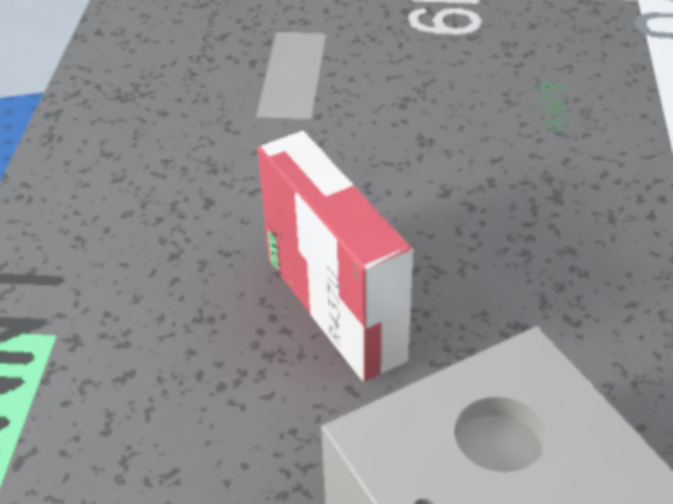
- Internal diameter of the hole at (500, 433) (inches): 0.9
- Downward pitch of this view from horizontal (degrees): 44
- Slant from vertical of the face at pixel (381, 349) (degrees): 0
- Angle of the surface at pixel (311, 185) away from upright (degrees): 90
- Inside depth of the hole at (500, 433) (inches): 0.3
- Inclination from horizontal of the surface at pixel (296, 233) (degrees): 90
